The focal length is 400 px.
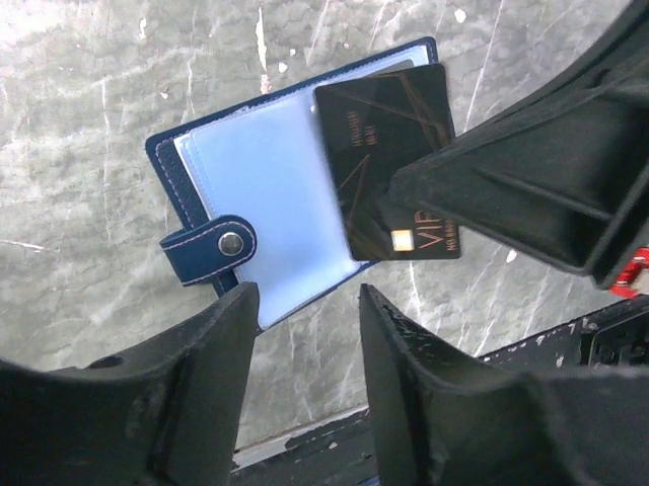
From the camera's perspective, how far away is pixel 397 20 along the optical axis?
0.664 ft

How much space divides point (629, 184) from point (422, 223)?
7.8 cm

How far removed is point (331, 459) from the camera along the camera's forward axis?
0.809 ft

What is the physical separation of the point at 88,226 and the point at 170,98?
2.46 inches

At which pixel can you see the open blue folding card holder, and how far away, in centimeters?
(254,182), 17.8 centimeters

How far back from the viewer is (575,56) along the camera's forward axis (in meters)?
0.27

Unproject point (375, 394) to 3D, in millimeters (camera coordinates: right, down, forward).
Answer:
(14, 40, 105)

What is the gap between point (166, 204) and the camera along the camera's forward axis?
0.17 meters

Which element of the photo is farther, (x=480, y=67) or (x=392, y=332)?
(x=480, y=67)

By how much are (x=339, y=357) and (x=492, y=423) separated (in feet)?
0.65

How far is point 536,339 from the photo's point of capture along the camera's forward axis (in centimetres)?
31.7

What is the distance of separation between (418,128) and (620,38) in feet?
0.24

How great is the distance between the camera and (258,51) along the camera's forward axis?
176 millimetres

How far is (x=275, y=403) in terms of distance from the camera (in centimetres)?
22.0

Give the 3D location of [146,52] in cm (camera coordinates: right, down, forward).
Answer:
(-7.1, -7.7, 15.7)

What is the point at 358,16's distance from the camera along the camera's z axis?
0.19 meters

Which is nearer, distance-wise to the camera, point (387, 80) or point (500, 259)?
point (387, 80)

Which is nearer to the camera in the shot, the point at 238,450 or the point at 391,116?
the point at 391,116
